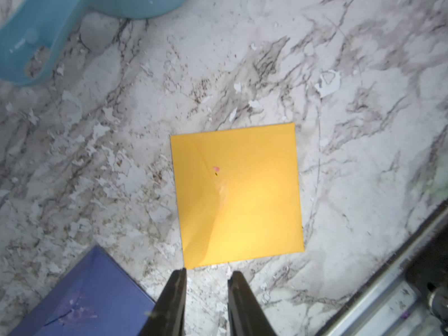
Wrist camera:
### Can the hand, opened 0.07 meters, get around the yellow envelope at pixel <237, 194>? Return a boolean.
false

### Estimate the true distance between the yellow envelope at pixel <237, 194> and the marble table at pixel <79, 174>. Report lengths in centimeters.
13.6 centimeters

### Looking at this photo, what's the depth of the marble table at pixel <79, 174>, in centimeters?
15.9 centimeters

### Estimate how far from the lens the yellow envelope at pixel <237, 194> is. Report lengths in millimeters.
166 millimeters

